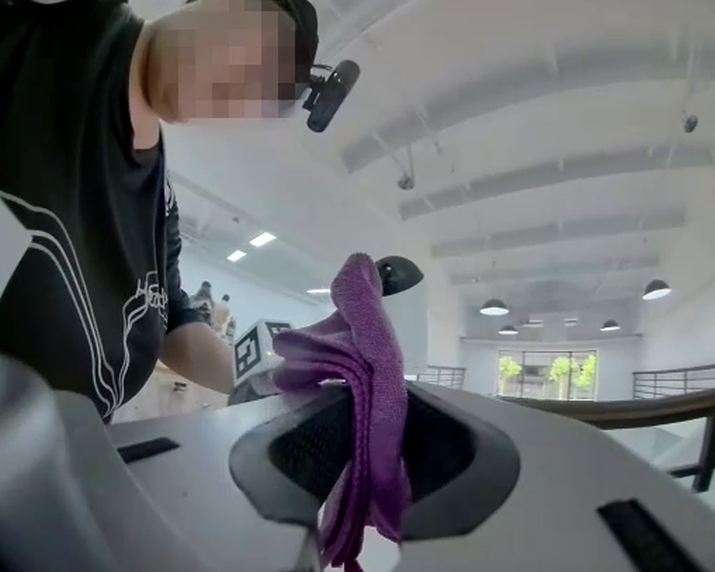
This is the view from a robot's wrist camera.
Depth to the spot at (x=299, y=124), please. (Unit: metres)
Approximately 2.37 m.
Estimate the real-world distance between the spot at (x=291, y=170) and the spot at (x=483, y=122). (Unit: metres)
Approximately 2.59 m.
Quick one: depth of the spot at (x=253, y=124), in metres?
Approximately 2.17 m.
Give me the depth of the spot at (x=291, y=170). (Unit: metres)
Approximately 2.67 m.
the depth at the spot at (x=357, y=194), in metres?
Approximately 3.45 m.
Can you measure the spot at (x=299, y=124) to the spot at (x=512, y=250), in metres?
Approximately 4.78 m.
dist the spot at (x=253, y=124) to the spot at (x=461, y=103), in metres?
Approximately 2.57 m.
